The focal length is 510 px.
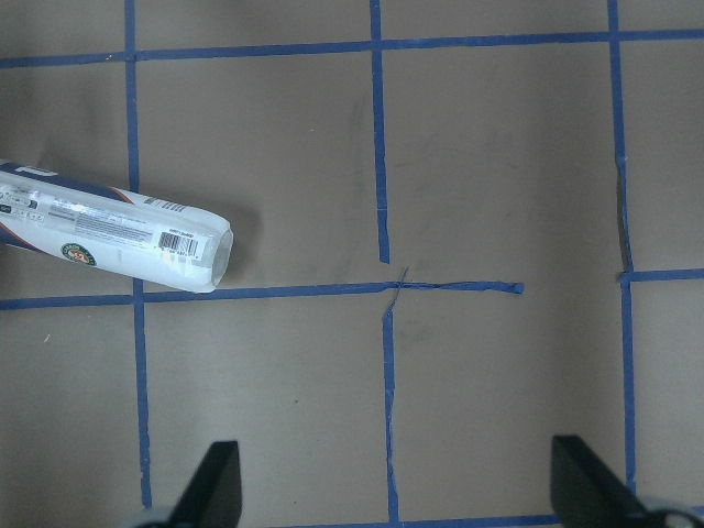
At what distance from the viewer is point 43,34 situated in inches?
19.69

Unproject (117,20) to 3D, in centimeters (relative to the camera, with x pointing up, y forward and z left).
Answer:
(24.2, 50.0, 23.2)

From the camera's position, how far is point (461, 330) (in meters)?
0.507

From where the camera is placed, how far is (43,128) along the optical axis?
502 millimetres

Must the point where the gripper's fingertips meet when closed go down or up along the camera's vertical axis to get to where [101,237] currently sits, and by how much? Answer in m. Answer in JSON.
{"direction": "up", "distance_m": 0.082}

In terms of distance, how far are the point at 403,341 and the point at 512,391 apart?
0.392 ft

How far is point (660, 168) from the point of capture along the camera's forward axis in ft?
1.660

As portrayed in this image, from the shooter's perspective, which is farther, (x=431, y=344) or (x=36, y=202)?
(x=431, y=344)

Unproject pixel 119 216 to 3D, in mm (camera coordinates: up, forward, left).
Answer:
(43, 439, 201)

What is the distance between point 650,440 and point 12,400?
638 mm

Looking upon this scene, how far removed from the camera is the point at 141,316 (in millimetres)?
504

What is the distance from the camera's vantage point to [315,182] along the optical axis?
0.504 meters

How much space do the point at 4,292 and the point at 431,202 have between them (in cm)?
43.2

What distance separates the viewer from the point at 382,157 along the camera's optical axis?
1.656 feet

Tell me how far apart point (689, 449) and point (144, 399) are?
0.547 metres

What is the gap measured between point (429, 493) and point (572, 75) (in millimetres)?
439

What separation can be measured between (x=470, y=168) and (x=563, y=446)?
1.311 ft

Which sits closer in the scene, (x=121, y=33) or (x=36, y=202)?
(x=36, y=202)

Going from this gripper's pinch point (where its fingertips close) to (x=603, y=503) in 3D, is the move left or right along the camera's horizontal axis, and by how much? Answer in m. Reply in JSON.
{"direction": "right", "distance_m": 0.044}

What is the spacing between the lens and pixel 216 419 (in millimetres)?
507

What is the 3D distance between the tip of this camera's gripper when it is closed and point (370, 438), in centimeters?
36.6

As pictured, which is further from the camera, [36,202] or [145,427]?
[145,427]

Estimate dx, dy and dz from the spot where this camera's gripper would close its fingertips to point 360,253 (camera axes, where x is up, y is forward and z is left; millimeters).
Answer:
(70, 345, 5)

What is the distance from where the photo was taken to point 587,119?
0.505 metres

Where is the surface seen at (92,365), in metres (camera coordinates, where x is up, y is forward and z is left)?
(-0.099, 0.505, 0.258)
